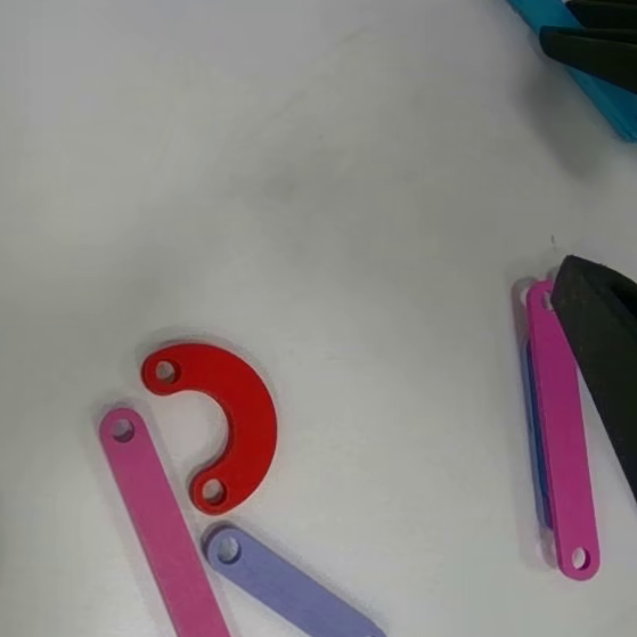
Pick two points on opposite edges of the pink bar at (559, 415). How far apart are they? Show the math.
Physical size ≈ 13.0 cm
Edges: (543, 282), (580, 579)
Size in the image = √((580 - 543)² + (579 - 282)²) = 299 px
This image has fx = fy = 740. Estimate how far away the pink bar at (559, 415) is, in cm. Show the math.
Depth = focal length × physical size / size in the image = 740 × 13.0 / 299 = 32.2 cm
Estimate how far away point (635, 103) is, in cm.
35.6
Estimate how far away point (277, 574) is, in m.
0.291
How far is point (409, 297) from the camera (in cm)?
32.5
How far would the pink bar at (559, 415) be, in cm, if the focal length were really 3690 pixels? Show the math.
Depth = focal length × physical size / size in the image = 3690 × 13.0 / 299 = 160.4 cm
